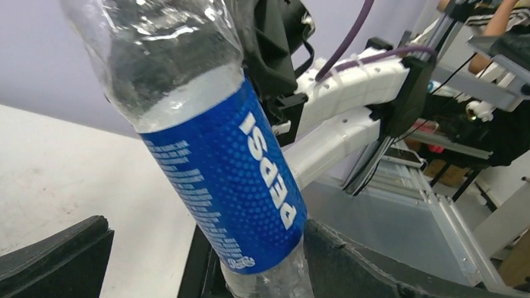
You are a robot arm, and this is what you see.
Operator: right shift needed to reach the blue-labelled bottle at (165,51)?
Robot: no
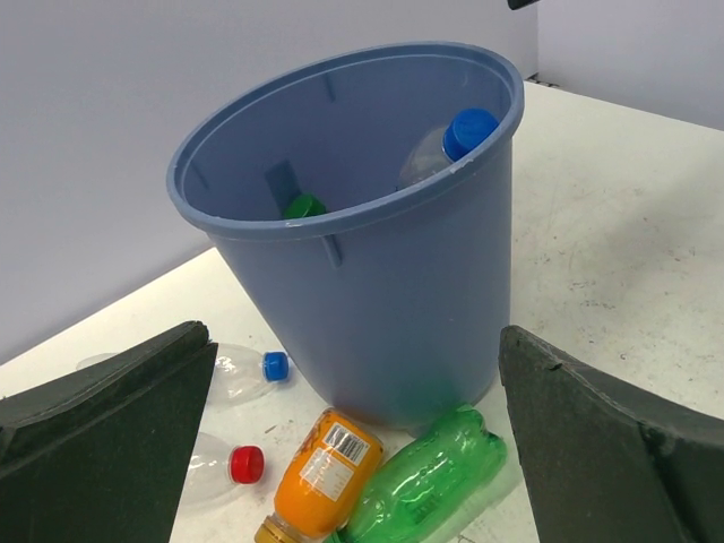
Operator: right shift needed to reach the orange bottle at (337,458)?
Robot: no
